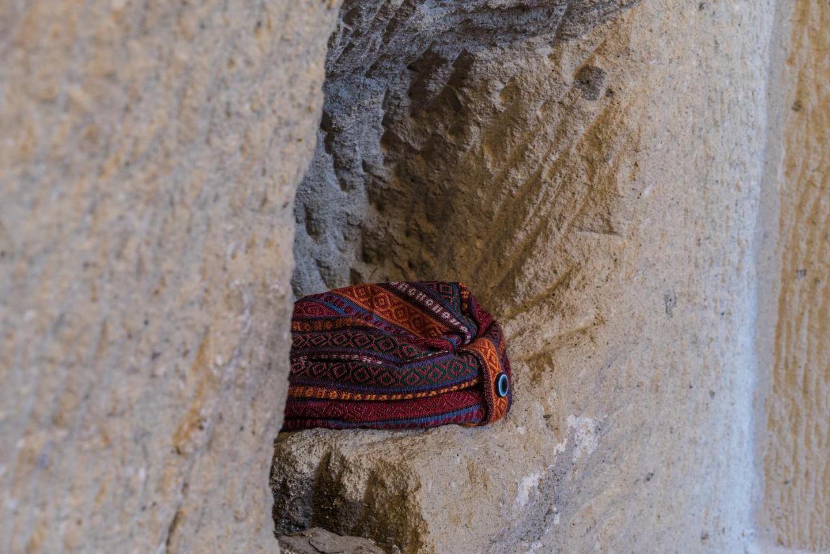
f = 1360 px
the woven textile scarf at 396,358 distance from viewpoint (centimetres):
158
